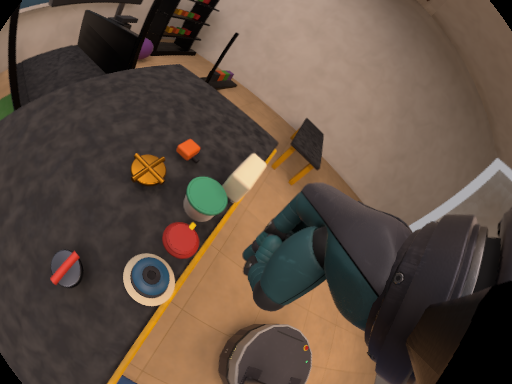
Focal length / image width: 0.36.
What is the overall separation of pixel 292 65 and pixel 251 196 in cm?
279.6

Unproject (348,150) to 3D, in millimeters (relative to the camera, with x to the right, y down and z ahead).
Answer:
(1932, -867, 3404)

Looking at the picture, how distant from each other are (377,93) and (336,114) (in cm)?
96.5

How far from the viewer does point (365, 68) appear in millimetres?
2362

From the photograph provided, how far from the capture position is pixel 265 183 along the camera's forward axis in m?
2.006

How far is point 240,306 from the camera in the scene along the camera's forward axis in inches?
43.26

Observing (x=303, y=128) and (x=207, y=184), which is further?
(x=303, y=128)

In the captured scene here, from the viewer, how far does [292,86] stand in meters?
3.108

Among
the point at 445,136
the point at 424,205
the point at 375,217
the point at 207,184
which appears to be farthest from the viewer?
the point at 424,205

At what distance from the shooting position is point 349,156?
3.465m

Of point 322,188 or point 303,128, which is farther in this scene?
point 303,128

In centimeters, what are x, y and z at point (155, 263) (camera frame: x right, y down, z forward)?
(-17.3, 12.3, 26.4)

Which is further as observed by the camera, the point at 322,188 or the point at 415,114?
the point at 415,114

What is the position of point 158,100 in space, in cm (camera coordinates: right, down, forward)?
(-38.2, -35.9, 58.1)

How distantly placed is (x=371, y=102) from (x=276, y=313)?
3649 mm

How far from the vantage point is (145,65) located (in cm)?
191.6

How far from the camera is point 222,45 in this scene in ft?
9.816

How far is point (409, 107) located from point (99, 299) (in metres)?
4.314

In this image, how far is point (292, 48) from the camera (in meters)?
2.649

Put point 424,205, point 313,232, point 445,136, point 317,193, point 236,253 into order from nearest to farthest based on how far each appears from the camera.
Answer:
point 313,232 < point 317,193 < point 236,253 < point 445,136 < point 424,205

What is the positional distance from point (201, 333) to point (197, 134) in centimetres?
110.7

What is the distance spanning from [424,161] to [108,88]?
15.807ft

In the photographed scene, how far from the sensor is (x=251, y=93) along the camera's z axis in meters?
3.405
